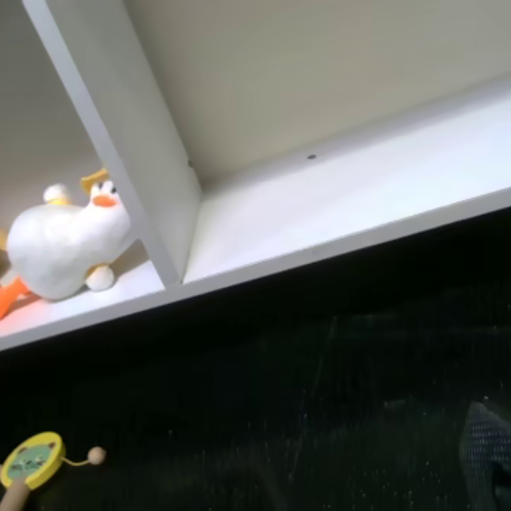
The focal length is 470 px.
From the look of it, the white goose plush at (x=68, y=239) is 14 in from the camera.
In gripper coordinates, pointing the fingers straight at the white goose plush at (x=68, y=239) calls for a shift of 4 in left and 3 in down.
